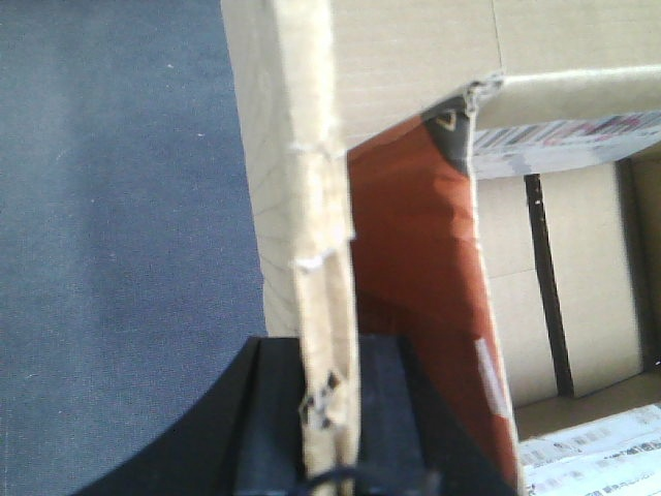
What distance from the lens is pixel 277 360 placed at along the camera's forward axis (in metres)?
0.10

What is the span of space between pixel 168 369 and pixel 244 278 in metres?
0.11

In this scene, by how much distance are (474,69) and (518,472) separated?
0.728 ft

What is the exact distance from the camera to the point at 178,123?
58.3 cm

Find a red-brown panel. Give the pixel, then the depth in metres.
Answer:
(413, 269), 0.139 metres

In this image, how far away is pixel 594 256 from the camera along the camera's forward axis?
0.948 feet

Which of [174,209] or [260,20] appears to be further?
[174,209]

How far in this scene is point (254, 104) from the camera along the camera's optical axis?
123 millimetres

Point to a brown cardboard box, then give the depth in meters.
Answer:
(311, 186), 0.078 meters

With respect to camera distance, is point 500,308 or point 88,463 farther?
point 88,463

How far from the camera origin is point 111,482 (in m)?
0.06

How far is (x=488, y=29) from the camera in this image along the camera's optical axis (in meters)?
0.29

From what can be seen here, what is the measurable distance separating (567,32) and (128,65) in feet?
1.59

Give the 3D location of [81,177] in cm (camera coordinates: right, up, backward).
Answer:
(-25.0, 5.1, -53.9)

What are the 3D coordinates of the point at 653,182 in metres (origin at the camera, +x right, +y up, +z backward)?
(0.187, 0.024, -0.287)

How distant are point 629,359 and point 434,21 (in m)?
0.22

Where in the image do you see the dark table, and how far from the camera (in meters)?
(115, 228), 0.518 meters

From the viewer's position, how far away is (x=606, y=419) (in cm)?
24.5

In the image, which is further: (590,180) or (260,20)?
(590,180)

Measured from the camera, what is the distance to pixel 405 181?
5.41 inches
